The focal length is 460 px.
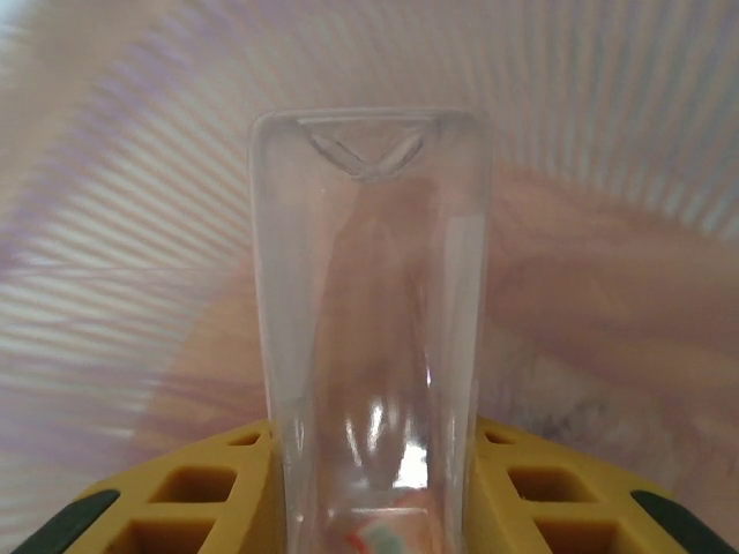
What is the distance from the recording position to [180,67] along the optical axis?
0.13 metres

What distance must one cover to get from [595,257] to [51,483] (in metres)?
0.22

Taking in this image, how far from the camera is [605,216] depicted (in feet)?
0.53

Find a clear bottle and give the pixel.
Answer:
[370, 323]

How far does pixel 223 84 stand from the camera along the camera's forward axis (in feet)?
0.46

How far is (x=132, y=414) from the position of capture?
0.17 metres

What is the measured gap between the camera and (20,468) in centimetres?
14.3

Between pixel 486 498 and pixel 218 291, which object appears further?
pixel 218 291

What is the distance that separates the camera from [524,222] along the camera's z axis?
0.636 ft

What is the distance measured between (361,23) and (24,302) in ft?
0.42

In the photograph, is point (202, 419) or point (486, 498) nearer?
point (486, 498)

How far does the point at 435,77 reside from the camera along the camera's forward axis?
0.14 m

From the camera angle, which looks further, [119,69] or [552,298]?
[552,298]

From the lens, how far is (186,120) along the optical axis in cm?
14.2

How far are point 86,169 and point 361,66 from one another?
0.288 ft

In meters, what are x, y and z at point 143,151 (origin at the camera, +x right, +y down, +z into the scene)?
(-0.070, -0.038, 0.140)

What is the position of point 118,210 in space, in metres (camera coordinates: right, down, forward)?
(-0.080, -0.021, 0.143)

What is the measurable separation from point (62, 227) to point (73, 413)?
6.6 centimetres
